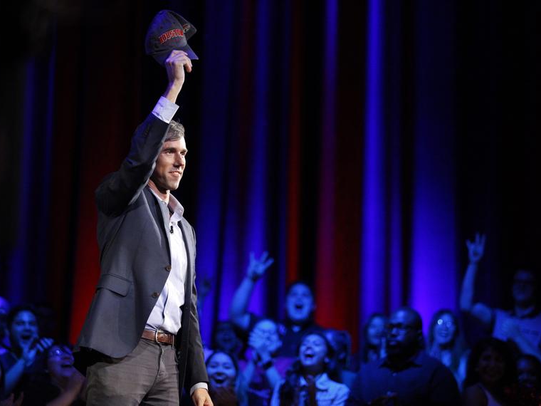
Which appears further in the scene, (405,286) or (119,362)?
(405,286)

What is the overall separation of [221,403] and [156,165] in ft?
12.3

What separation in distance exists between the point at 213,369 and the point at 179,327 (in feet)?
13.5

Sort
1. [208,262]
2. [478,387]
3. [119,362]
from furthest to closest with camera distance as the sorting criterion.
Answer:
[208,262], [478,387], [119,362]

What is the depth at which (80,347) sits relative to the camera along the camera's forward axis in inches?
147

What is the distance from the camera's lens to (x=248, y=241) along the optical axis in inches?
494

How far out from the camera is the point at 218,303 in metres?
12.3

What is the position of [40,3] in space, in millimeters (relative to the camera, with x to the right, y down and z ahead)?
(-1545, -1340, 10307)

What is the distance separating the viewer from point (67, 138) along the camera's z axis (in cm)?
1276

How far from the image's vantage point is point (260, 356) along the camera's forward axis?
9055 millimetres

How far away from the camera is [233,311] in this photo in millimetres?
10056

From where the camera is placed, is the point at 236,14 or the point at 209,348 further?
the point at 236,14

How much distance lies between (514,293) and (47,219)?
4.64 m

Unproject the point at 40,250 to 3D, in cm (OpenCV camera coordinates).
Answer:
(-191, 39, 1279)

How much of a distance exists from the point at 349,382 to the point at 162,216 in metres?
4.70

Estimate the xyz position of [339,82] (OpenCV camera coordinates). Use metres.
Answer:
(0.58, -1.00, 12.72)

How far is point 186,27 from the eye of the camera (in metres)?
4.51

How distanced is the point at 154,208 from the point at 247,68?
29.5 ft

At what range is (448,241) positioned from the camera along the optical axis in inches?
473

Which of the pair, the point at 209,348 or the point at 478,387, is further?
the point at 209,348

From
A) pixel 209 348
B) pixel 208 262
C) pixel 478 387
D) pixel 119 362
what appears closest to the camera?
pixel 119 362

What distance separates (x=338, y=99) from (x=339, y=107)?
0.22 feet

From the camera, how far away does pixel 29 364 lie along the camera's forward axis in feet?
28.1
